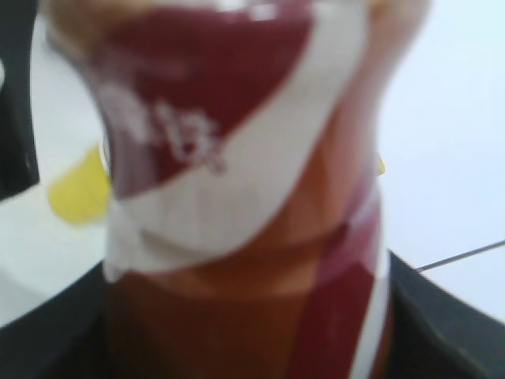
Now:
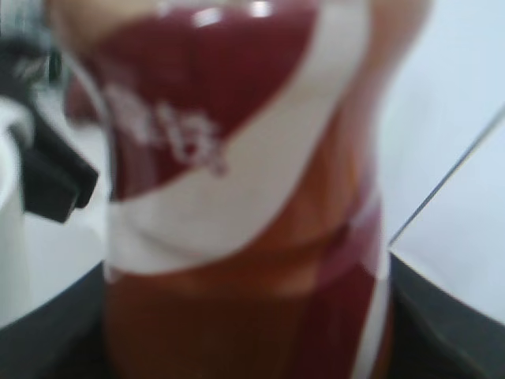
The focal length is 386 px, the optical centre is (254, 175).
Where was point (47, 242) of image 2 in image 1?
hidden
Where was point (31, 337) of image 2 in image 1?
on the gripper
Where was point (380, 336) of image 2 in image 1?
on the gripper
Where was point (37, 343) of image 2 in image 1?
on the gripper
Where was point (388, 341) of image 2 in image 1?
on the gripper
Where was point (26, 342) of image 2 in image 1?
on the gripper
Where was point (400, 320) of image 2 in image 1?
on the gripper
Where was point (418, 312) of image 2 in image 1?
on the gripper
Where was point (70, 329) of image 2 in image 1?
on the gripper
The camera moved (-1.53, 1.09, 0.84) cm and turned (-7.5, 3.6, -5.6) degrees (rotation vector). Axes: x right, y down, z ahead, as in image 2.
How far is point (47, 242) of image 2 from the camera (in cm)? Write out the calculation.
Same point in image 1: hidden, so can't triangulate
Estimated depth ≈ 28.4 cm
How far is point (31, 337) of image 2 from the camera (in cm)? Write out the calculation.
Same point in image 1: it moves with the camera, so can't triangulate
Estimated depth ≈ 6.7 cm
